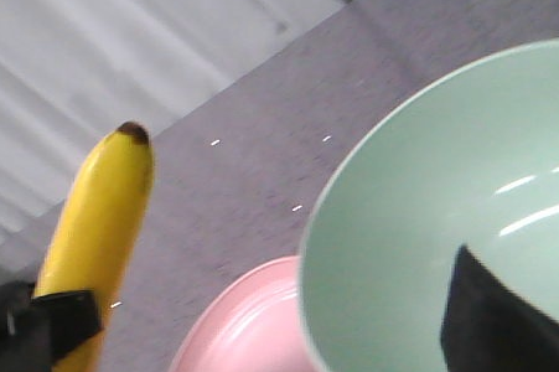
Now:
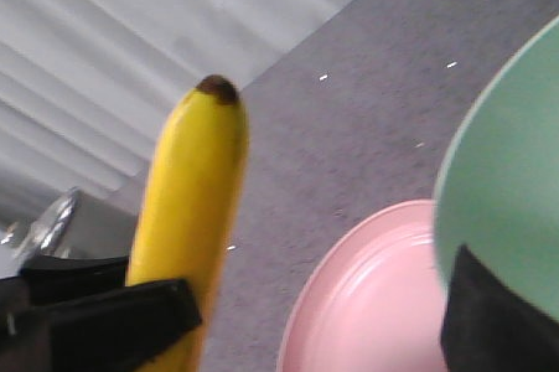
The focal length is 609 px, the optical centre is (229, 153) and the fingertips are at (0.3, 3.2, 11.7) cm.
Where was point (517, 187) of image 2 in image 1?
[369, 238]
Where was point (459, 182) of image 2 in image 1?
[323, 227]
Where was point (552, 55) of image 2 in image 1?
[400, 131]
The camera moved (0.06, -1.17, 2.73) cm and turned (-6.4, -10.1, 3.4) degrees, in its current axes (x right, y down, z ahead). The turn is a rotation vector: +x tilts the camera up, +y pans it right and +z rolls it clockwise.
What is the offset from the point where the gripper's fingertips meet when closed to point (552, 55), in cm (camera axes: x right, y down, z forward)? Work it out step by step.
Same point in image 1: (400, 131)
Lens distortion: small, but there's too little parallax to triangulate reliably
Depth by eye ≈ 30.0 cm
Right of the camera ≈ 15.7 cm
Down from the camera ≈ -4.8 cm
From the fingertips = (right, down, depth) - fingertips = (15.7, -4.8, 30.0) - (0.3, 3.2, 11.7) = (15.4, -8.0, 18.3) cm
Would closing now pinch that exact spot? no
